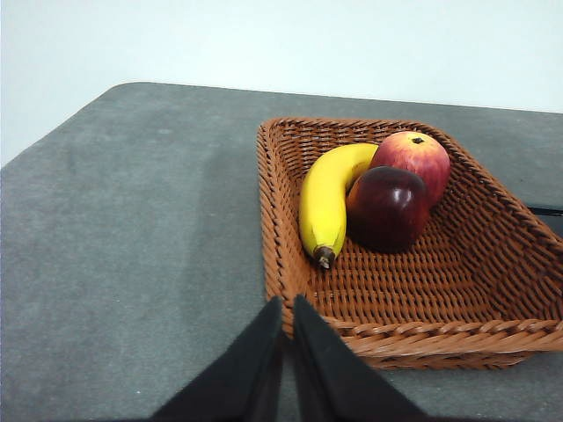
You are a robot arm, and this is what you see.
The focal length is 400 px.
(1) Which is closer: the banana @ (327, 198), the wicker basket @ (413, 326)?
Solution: The wicker basket
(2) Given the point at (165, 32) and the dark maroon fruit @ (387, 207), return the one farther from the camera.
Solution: The point at (165, 32)
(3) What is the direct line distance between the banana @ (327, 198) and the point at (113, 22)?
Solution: Around 536 mm
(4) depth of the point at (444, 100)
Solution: Around 727 mm
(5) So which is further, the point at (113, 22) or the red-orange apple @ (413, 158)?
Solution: The point at (113, 22)
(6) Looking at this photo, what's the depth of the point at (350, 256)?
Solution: Around 321 mm
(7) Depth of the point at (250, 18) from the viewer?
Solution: Around 647 mm
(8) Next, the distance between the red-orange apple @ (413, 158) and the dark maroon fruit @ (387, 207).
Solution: Around 65 mm
